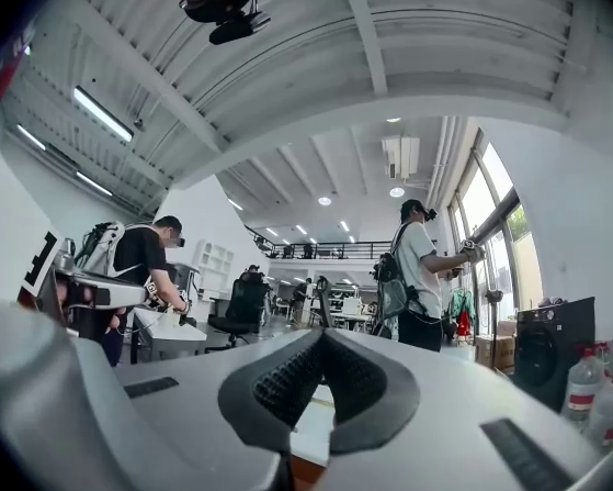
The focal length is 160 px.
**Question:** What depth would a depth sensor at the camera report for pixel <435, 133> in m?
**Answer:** Roughly 3.44 metres

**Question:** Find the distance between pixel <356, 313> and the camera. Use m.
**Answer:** Roughly 2.22 metres

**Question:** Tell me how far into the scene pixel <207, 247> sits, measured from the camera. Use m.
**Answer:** Roughly 3.84 metres

